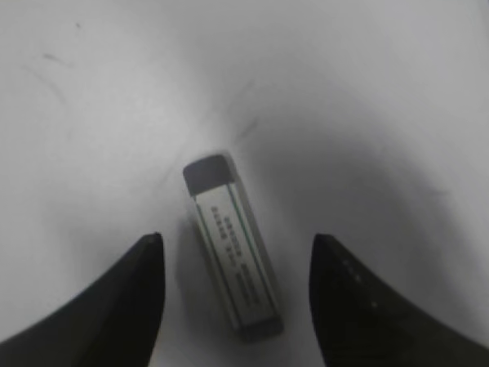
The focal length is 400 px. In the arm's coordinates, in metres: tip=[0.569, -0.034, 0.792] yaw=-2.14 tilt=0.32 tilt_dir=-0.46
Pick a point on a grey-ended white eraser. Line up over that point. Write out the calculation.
Grey-ended white eraser: at (233, 257)
Spot straight below the gripper: (237, 263)
Offset right in the image ≈ -0.001 m
Offset up in the image ≈ 0.002 m
Image right, in the arm's axes = (cos(yaw), sin(yaw)) = (cos(-2.14), sin(-2.14)) = (-0.539, -0.842)
Image up, in the arm's axes = (-sin(yaw), cos(yaw)) = (0.842, -0.539)
Move = offset right × image right + offset up × image up = -0.001 × (-0.539, -0.842) + 0.002 × (0.842, -0.539) = (0.002, 0.000) m
Goal = tip + move = (0.569, -0.034) + (0.002, 0.000) = (0.571, -0.034) m
Length of the move = √(0.002² + 0.000²) = 0.002 m
Lined up before moving (within 0.02 m)? 0.002 < 0.02, so yes
